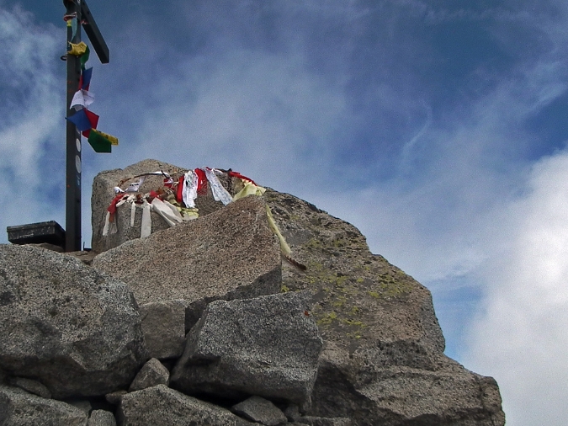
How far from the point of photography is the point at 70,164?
10.6m

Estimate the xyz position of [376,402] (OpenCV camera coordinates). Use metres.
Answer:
(0.72, 1.50, 5.75)

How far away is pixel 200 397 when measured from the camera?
5001mm

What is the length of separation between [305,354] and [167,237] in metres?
2.30

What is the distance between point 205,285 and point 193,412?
4.92ft

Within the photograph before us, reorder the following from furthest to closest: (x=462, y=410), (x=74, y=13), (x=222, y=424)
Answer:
(x=74, y=13) > (x=462, y=410) > (x=222, y=424)

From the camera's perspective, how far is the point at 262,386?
4899 mm

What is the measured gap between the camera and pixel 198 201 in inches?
394

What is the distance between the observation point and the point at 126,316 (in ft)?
15.9

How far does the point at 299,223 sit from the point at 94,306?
3828 millimetres

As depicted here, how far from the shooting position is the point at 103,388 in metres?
4.76

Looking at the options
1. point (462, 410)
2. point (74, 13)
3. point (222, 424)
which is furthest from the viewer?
point (74, 13)

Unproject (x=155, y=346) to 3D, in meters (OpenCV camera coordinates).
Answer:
(-0.95, 0.98, 5.20)

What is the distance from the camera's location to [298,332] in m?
5.10

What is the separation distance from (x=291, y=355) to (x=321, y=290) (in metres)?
1.92

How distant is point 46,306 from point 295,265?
3071 millimetres

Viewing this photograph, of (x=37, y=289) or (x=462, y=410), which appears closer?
(x=37, y=289)

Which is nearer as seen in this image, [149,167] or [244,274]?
[244,274]

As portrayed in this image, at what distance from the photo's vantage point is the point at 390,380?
5.97m

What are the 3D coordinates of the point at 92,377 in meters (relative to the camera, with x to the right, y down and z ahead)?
(-1.28, 1.10, 4.67)

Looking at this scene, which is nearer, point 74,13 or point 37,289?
point 37,289

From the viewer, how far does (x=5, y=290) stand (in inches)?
183

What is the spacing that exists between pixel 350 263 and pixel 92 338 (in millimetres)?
3434
